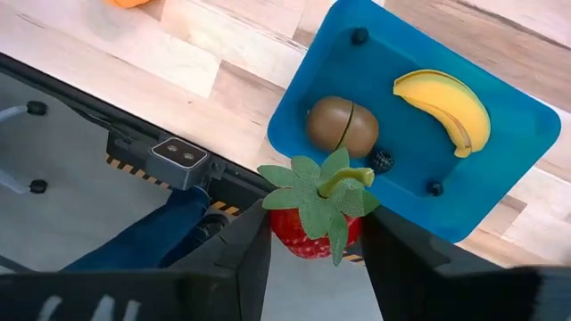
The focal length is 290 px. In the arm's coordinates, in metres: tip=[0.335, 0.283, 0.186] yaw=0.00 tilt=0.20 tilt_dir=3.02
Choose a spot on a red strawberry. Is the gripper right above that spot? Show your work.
Red strawberry: at (310, 249)
Where the gripper would land: (319, 209)
Gap right in the picture ≈ -0.001 m
Gap up in the picture ≈ -0.005 m
Picture right, in the arm's axes = (cos(yaw), sin(yaw)) = (cos(0.00), sin(0.00)) = (1.000, 0.000)
Picture up, in the arm's axes = (-sin(yaw), cos(yaw)) = (0.000, 1.000)
Move = gap right * picture right + gap up * picture up = -0.001 * (1.000, 0.000) + (-0.005) * (0.000, 1.000) = (-0.001, -0.005) m
New position = tip + move = (0.335, 0.283) + (-0.001, -0.005) = (0.334, 0.278) m
Length of the move = sqrt((-0.001)^2 + (-0.005)^2) = 0.005 m
Lined up (within 0.02 m)? 0.005 < 0.02, so yes
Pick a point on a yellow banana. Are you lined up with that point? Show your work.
Yellow banana: at (429, 88)
Where the gripper would land: (319, 209)
Gap right in the picture ≈ 0.072 m
Gap up in the picture ≈ 0.031 m
Picture right, in the arm's axes = (cos(yaw), sin(yaw)) = (cos(0.00), sin(0.00)) = (1.000, 0.000)
Picture up, in the arm's axes = (-sin(yaw), cos(yaw)) = (0.000, 1.000)
Move = gap right * picture right + gap up * picture up = 0.072 * (1.000, 0.000) + 0.031 * (0.000, 1.000) = (0.072, 0.031) m
New position = tip + move = (0.335, 0.283) + (0.072, 0.031) = (0.407, 0.314) m
Length of the move = sqrt(0.072^2 + 0.031^2) = 0.078 m
Lined up (within 0.02 m)? 0.078 >= 0.02, so no
